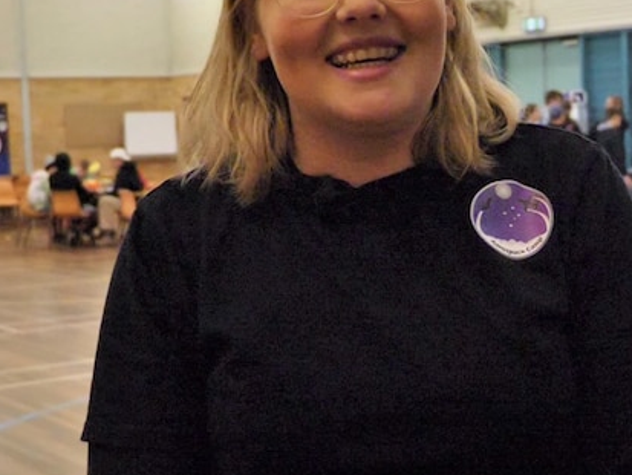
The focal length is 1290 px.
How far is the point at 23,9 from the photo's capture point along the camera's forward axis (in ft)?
80.5

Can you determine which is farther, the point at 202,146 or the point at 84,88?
the point at 84,88

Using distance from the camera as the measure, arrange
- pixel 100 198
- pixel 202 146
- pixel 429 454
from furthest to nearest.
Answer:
pixel 100 198 → pixel 202 146 → pixel 429 454

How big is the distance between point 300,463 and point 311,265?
0.21 metres

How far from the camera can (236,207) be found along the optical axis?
1.43 metres

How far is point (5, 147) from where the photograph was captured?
80.1 feet

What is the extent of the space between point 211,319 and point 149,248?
12 cm

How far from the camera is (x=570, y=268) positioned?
135cm

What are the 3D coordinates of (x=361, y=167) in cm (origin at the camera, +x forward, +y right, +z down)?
(143, 5, -8)

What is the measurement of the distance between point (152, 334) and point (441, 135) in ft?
1.25

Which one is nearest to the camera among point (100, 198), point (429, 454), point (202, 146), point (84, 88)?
point (429, 454)

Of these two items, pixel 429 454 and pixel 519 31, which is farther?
pixel 519 31

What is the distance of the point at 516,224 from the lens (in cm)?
135

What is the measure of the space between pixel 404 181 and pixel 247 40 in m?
0.28

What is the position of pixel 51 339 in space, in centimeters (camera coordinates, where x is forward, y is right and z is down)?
(967, -196, 75)

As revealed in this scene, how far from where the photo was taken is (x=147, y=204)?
1.47m

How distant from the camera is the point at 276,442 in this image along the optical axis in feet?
4.30

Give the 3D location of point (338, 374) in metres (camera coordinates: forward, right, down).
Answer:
(1.30, 0.02, 0.14)

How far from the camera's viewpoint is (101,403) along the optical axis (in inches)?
54.8

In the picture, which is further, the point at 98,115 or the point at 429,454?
the point at 98,115

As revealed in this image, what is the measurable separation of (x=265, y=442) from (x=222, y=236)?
9.1 inches

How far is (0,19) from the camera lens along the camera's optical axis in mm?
24323

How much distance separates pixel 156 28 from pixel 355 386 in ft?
84.3
